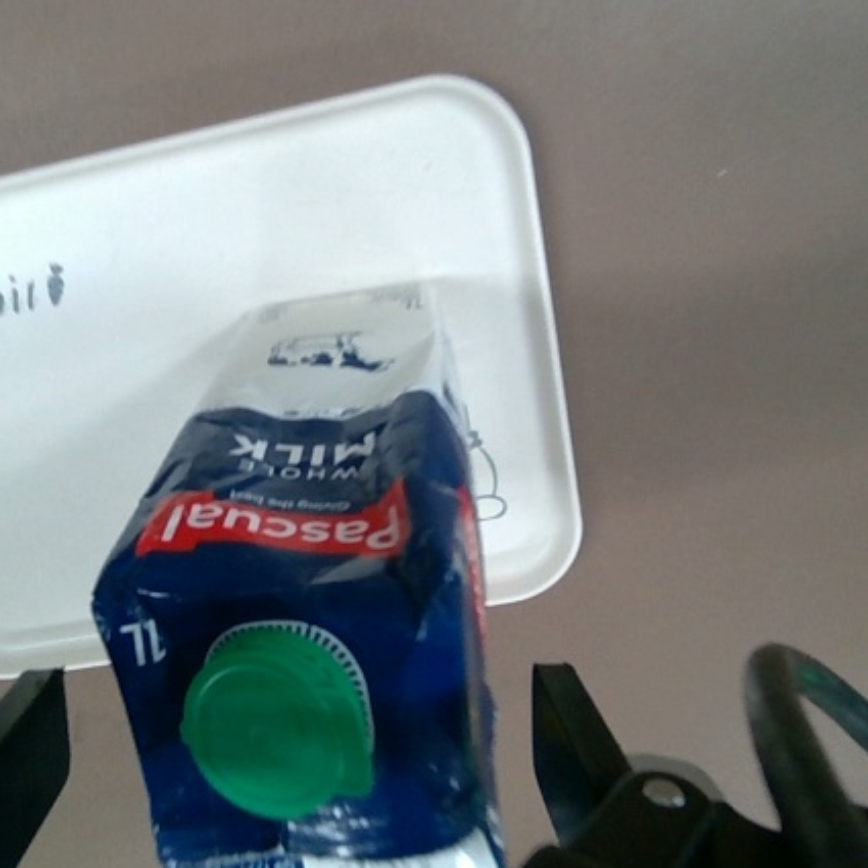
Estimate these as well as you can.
Which way should you move, and how far in each direction, so you point directly at the milk at <307, 613>?
A: 0.3 centimetres right / 2.6 centimetres down B: 0.3 centimetres right / 2.6 centimetres up
B: 0.3 centimetres right / 2.6 centimetres up
Determine the lateral and vertical displacement of the end effector required to align it with the tray at <1, 429> in the gripper frame.
A: 13.8 centimetres right / 2.3 centimetres down B: 13.8 centimetres left / 2.3 centimetres up C: 13.8 centimetres left / 2.3 centimetres down D: 13.8 centimetres right / 2.3 centimetres up
B: 13.8 centimetres left / 2.3 centimetres up
The tray at <1, 429>: still ahead of the fingertips after they advance 12 centimetres in the direction they face?
A: No B: Yes
B: Yes
Give me the depth of the milk at <307, 613>.
A: 13.3 centimetres B: 26.3 centimetres
A: 13.3 centimetres
